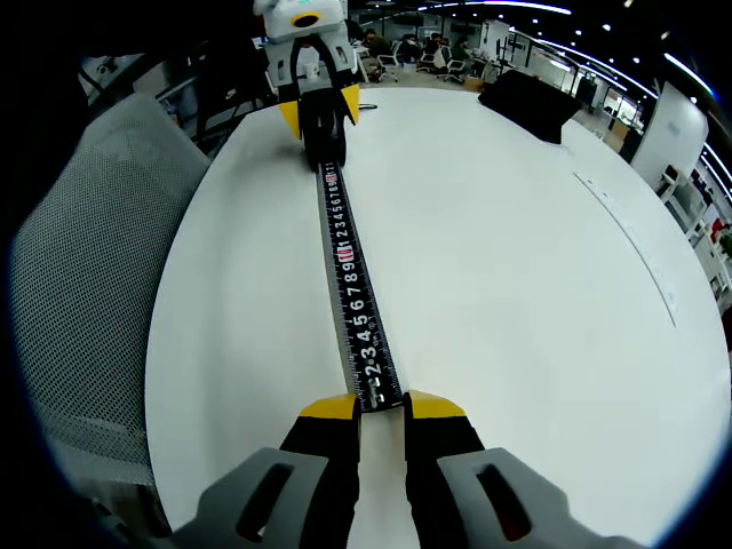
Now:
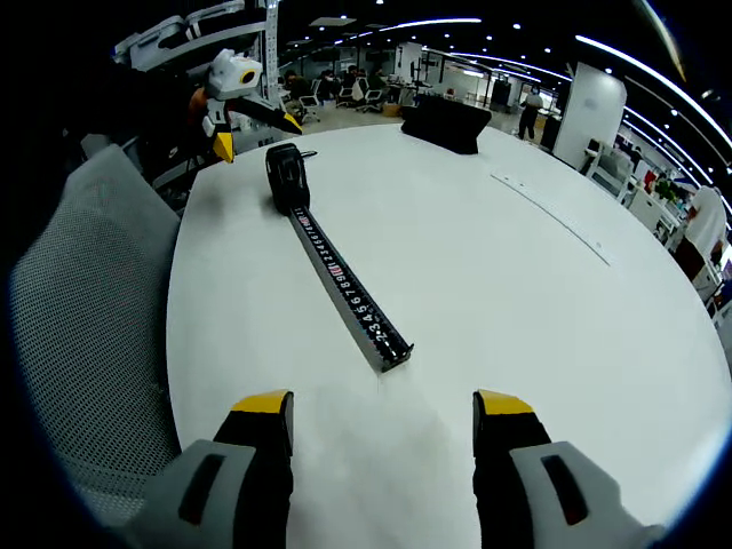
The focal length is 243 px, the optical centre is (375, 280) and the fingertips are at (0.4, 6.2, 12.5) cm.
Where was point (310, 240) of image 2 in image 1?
[327, 205]
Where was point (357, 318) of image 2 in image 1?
[346, 321]
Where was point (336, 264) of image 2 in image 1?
[350, 245]
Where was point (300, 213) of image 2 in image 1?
[330, 168]
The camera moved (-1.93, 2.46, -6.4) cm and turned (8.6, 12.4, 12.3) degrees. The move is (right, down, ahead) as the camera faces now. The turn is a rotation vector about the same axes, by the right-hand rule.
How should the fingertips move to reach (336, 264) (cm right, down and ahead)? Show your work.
Match in image 1: (350, 245)
Lens distortion: small
Corrected for the turn = (350, 245) rotated by (-8.6, -12.4, -12.3) degrees = (292, 293)
Shift in x = 292 − 336 = -44 px
Pixels from centre = 292 − 375 = -83 px
Depth = (focal length × move right − pixels from centre × move ahead) / shift = (243 × (-1.93) − (-83) × (-6.4)) / (-44) = (-468.99 − 531.2) / (-44) = -1000.19 / (-44) = 22.7 cm
Right of the camera = (x − centre x) × depth / focal length = (336 − 375) × 22.7 / 243 = -3.6 cm
Down from the camera = (y − centre y) × depth / focal length = (264 − 280) × 22.7 / 243 = -1.5 cm
Offset = (right, down, depth) − fingertips = (-3.6, -1.5, 22.7) − (0.4, 6.2, 12.5) = (-4.0, -7.7, 10.2) cm
Between the fingers? no
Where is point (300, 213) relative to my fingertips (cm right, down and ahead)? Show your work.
Match in image 1: (330, 168)
Lens distortion: small
Corrected for the turn = (330, 168) rotated by (-8.6, -12.4, -12.3) degrees = (257, 221)
Shift in x = 257 − 300 = -43 px
Pixels from centre = 257 − 375 = -118 px
Depth = (focal length × move right − pixels from centre × move ahead) / shift = (243 × (-1.93) − (-118) × (-6.4)) / (-43) = (-468.99 − 755.2) / (-43) = -1224.19 / (-43) = 28.5 cm
Right of the camera ≈ -9.3 cm
Down from the camera ≈ -8.4 cm
Offset = (right, down, depth) − fingertips = (-9.3, -8.4, 28.5) − (0.4, 6.2, 12.5) = (-9.7, -14.6, 16.0) cm
Between the fingers? no
